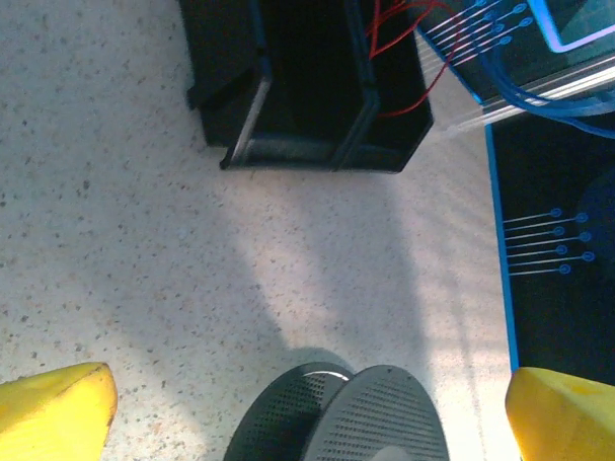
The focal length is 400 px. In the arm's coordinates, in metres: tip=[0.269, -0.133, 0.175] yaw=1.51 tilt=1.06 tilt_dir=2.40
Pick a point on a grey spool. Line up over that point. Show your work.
Grey spool: pixel (377, 436)
Going straight down, the gripper lands at: (69, 367)
Error right in the image ≈ 0.179 m
Error up in the image ≈ -0.046 m
Image right, in the arm's axes = (cos(yaw), sin(yaw)) = (cos(1.51), sin(1.51)) = (0.061, 0.998)
Image up, in the arm's axes = (-sin(yaw), cos(yaw)) = (-0.998, 0.061)
Move = error right · image right + error up · image up = 0.179 · (0.061, 0.998) + (-0.046) · (-0.998, 0.061) = (0.057, 0.176) m
New position = tip + move = (0.269, -0.133) + (0.057, 0.176) = (0.326, 0.043) m
Distance to move = √(0.057² + 0.176²) = 0.185 m
Already lined up (within 0.02 m)? 0.185 ≥ 0.02, so no
